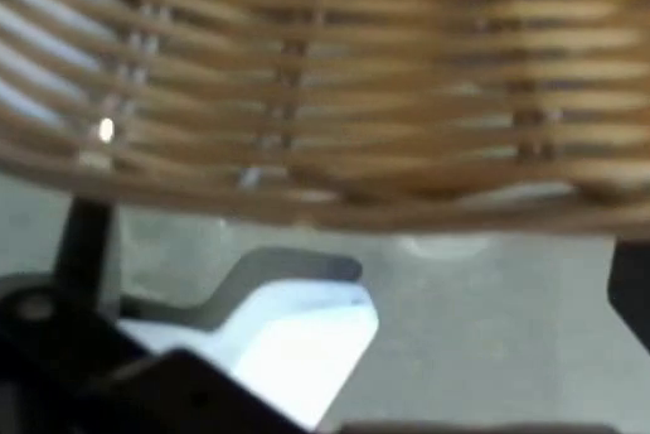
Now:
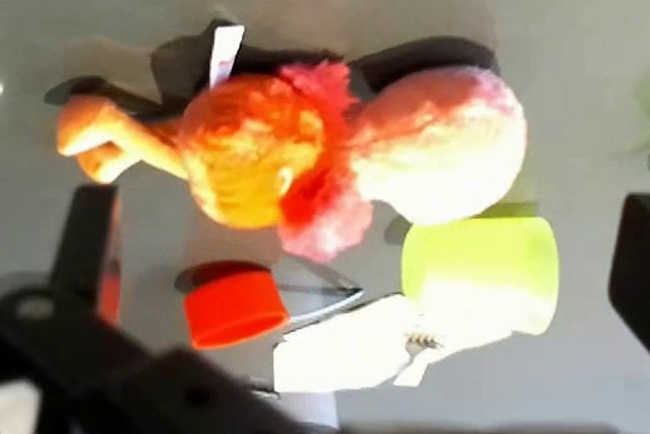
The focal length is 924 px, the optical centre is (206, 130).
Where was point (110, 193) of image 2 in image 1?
moved
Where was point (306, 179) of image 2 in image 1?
out of view
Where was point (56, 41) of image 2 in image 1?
out of view
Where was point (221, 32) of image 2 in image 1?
out of view
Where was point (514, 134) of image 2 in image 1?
out of view
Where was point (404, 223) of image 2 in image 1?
out of view
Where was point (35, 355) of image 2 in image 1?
on the gripper
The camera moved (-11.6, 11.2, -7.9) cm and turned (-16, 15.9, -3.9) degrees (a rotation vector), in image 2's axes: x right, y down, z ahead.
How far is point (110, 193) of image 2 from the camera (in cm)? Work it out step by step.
Match in image 1: it moved, so can't triangulate
Depth ≈ 14.7 cm
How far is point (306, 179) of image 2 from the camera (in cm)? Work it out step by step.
Match in image 1: out of view, so can't triangulate
Depth ≈ 43.6 cm
